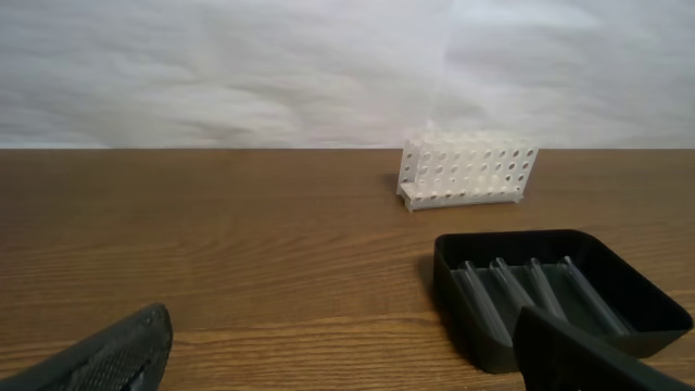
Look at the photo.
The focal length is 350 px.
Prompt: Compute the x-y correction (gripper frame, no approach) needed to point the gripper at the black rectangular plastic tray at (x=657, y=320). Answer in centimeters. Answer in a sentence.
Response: The gripper should go 27.2 centimeters to the right and 15.8 centimeters down.

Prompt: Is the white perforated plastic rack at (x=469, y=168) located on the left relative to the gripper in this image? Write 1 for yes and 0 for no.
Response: 0

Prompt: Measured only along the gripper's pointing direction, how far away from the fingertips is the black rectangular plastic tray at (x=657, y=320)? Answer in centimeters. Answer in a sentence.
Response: Measured along the approach axis, the fingertips are short of the black rectangular plastic tray at (x=657, y=320) by 16.2 centimeters.

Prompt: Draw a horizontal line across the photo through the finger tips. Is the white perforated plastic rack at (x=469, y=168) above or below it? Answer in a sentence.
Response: The white perforated plastic rack at (x=469, y=168) appears above the finger tips in the photo.

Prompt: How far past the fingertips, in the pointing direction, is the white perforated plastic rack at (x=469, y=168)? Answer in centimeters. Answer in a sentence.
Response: The forward offset of the white perforated plastic rack at (x=469, y=168) from the gripper's fingertips along the tool axis is 37.6 centimeters.

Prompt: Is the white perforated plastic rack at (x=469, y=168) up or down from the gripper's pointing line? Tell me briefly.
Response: It's down.

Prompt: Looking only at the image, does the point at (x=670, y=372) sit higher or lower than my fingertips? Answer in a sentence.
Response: In the image, the point at (x=670, y=372) appears lower than the fingertips.

